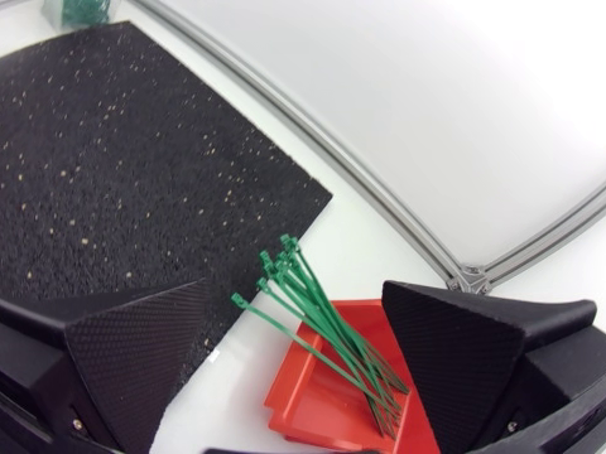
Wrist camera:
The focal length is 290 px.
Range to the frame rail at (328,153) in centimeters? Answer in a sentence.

Along the camera's viewing axis, the frame rail at (328,153) is 53.3 centimetres out.

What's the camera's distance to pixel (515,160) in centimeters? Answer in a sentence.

Pixel (515,160) appears at a camera distance of 40.6 centimetres.

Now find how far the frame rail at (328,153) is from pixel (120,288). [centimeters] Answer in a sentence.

From pixel (120,288) to the frame rail at (328,153) it is 42.7 centimetres.

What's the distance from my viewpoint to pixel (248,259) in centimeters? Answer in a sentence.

Pixel (248,259) is at a depth of 32.7 centimetres.

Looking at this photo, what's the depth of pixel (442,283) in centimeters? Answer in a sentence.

Relative to the camera, pixel (442,283) sits at a depth of 55.7 centimetres.

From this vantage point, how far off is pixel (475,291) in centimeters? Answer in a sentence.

The camera is separated from pixel (475,291) by 52.0 centimetres.

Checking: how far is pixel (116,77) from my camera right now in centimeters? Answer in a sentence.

In this image, the depth of pixel (116,77) is roughly 34.1 centimetres.

